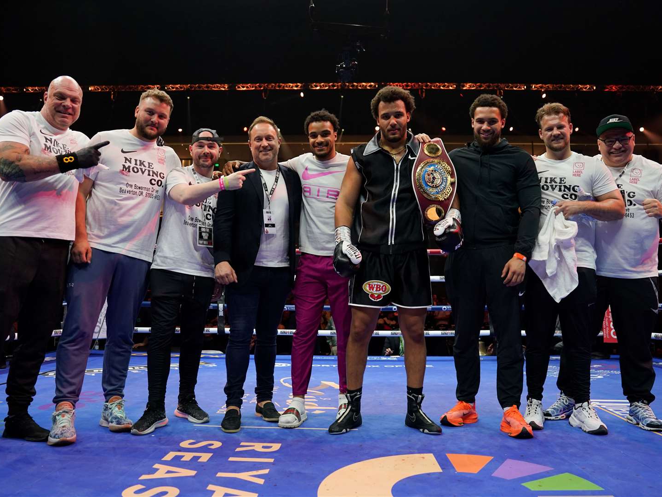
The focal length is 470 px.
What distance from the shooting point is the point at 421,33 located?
8806mm

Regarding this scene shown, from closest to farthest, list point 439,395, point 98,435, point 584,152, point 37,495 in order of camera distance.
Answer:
point 37,495 → point 98,435 → point 439,395 → point 584,152

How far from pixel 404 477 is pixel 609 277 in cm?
174

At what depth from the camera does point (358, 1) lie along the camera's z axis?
7861 millimetres

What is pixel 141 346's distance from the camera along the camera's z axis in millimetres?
5756

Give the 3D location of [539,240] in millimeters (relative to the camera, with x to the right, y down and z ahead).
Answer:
(1053, -40, 2397)

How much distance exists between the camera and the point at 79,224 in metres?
2.27

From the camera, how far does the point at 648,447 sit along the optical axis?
1.99 metres

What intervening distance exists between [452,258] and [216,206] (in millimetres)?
1293

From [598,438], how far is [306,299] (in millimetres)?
1517

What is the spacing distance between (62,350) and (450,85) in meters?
10.2

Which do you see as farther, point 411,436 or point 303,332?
point 303,332

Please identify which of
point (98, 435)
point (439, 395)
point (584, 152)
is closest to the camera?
point (98, 435)

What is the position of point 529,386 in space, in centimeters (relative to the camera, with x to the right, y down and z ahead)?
(102, 71, 244)

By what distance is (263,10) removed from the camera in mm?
8240

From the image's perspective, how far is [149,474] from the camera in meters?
1.62

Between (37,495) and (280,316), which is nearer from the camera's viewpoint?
(37,495)

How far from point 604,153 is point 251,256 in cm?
215

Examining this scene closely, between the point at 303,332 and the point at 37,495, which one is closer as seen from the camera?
the point at 37,495

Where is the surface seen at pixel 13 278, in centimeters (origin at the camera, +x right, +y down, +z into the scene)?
(-135, 13, 200)

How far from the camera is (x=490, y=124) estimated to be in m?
2.47

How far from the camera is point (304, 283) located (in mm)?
2592

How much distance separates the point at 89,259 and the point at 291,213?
1033 millimetres
